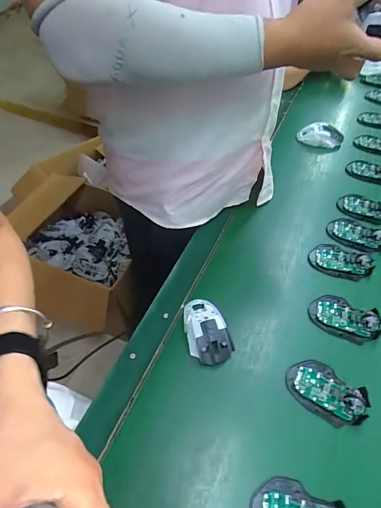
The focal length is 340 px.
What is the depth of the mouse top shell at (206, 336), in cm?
55.8
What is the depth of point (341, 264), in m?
0.65
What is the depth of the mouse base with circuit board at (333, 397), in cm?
50.3
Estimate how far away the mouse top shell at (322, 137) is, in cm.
91.2
